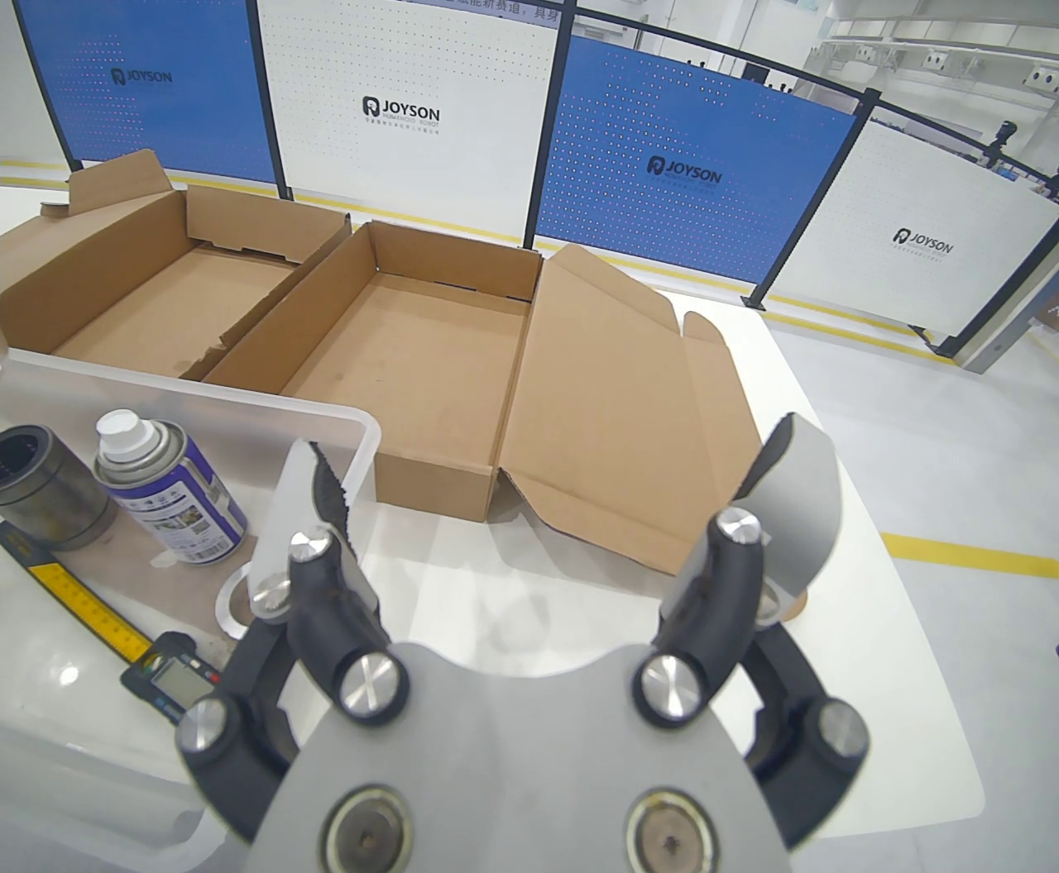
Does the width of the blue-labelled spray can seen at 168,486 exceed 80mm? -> No
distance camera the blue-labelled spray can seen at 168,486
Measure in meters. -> 0.189
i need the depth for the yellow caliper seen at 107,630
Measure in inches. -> 8.0
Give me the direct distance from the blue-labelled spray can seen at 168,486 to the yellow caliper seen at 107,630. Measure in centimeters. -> 10.4
